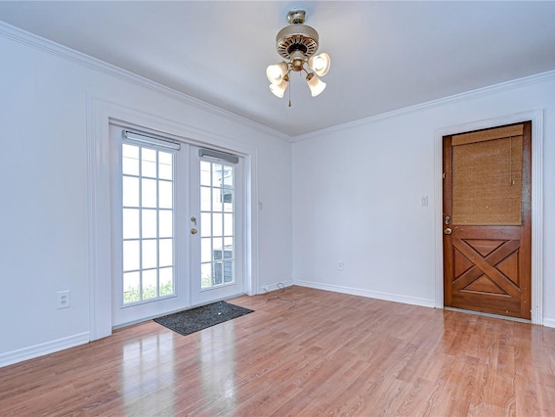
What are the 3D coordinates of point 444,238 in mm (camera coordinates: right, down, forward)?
(1992, 357, 3420)

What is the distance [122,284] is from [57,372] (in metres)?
0.92

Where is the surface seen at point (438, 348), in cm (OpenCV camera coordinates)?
(133, 116, 236)

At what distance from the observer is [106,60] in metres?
2.56

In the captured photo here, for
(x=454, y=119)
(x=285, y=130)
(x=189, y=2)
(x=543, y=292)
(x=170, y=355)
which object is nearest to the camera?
(x=189, y=2)

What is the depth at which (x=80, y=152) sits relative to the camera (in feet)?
8.16

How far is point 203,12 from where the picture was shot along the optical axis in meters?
1.96

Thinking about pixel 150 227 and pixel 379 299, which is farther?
pixel 379 299

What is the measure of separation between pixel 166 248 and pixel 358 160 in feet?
9.24

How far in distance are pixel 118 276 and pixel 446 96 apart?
406 cm

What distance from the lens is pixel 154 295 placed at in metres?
3.11

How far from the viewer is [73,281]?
95.4 inches

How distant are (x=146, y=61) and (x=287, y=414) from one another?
290 cm

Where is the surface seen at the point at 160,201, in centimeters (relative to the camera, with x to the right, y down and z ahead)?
(-129, -8, 318)

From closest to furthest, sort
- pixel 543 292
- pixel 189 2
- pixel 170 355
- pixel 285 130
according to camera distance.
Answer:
1. pixel 189 2
2. pixel 170 355
3. pixel 543 292
4. pixel 285 130

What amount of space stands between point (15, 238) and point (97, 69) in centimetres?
157

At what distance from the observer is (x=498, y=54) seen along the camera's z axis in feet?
8.12

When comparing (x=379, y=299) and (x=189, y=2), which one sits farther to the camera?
(x=379, y=299)

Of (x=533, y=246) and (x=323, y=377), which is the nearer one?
(x=323, y=377)

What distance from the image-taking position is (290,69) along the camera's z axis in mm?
2225

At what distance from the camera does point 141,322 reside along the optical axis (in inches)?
116

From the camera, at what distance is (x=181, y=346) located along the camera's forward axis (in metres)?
2.42

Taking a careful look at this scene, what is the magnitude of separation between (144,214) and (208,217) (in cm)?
84
